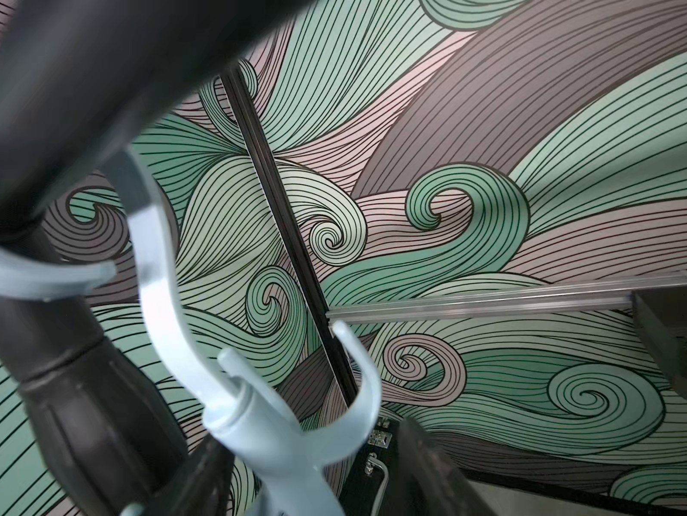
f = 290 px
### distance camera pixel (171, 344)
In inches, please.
Approximately 2.8 in

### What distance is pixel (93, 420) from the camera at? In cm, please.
Approximately 7.1 cm

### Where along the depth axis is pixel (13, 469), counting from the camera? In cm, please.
Approximately 21.6 cm

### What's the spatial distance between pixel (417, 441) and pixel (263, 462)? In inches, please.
Approximately 1.6 in

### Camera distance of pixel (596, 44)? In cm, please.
Approximately 37.4 cm

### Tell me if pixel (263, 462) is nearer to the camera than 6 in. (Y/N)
Y

